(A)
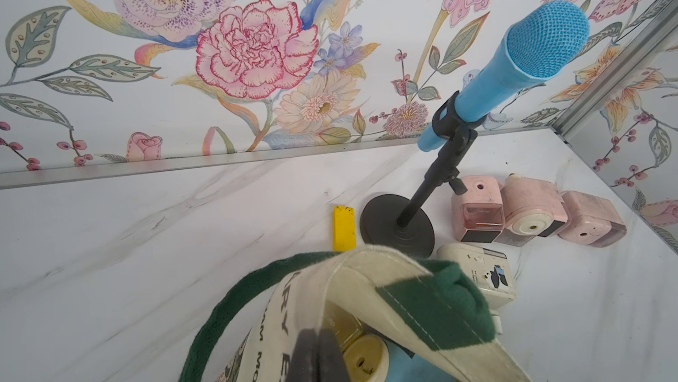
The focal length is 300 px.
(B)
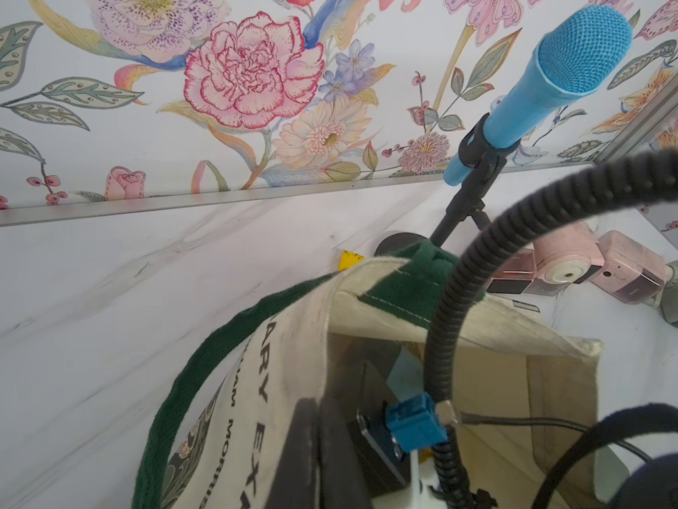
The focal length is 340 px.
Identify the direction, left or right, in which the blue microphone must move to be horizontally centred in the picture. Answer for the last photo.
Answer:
left
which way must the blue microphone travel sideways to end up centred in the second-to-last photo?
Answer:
left
